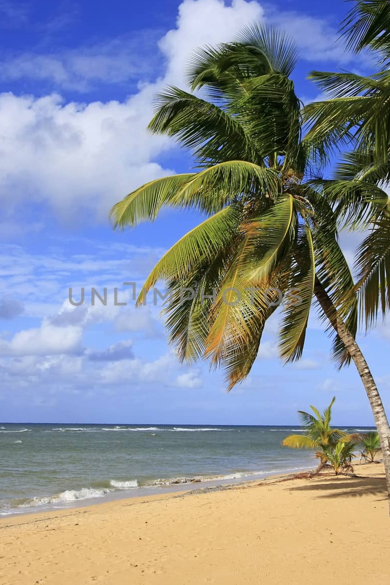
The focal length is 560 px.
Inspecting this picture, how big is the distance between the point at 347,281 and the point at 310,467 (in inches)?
747

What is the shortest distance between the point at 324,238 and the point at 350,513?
4.37 meters

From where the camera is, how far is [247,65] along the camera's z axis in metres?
9.40

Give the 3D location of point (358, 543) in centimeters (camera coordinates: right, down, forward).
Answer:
(203, 312, 706)

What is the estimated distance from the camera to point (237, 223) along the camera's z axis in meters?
9.05

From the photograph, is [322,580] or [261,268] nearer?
[322,580]

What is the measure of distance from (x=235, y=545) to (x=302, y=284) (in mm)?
3800

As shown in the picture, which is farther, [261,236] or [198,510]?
[198,510]

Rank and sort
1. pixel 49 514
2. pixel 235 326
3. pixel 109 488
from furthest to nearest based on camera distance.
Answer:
1. pixel 109 488
2. pixel 49 514
3. pixel 235 326

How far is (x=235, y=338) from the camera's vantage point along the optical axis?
7867 millimetres

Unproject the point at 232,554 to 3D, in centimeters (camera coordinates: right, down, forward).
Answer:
(45, 313, 673)

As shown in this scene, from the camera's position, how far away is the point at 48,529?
9169 mm

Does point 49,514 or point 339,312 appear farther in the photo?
point 49,514

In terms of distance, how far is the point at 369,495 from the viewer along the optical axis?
1055cm

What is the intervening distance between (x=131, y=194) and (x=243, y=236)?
75.6 inches

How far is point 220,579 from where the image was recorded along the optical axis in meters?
5.72

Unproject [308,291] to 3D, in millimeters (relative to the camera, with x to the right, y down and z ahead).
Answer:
(1702, -21, 8498)

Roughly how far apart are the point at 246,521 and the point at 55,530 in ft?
10.1

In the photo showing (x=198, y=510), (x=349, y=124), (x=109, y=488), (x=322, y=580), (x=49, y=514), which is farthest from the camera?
(x=109, y=488)

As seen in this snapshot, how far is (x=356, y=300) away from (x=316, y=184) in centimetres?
487

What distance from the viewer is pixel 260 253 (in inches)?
324

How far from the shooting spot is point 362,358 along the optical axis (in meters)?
8.78

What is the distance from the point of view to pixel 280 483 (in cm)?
1512
